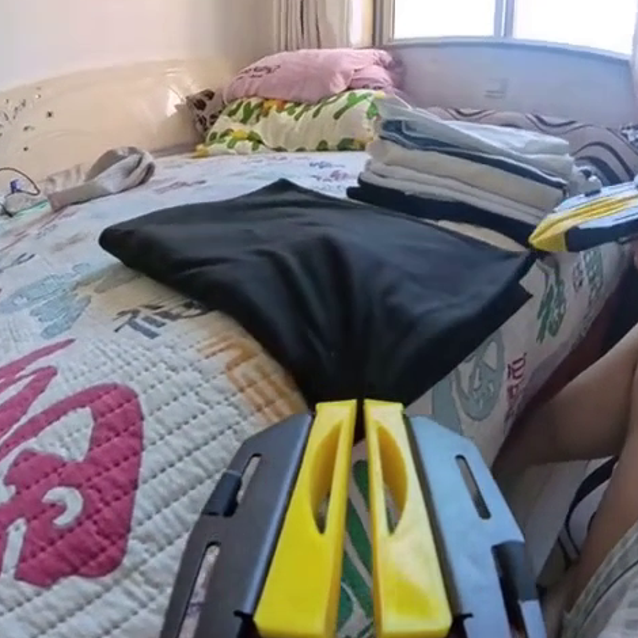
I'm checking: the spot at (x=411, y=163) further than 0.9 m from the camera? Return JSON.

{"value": false}

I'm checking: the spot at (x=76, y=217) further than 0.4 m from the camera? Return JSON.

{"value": true}

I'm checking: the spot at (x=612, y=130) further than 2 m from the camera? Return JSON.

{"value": false}

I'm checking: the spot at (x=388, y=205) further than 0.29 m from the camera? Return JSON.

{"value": true}

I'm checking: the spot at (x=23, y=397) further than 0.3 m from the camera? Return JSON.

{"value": false}

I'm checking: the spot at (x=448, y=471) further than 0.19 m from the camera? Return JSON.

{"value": false}

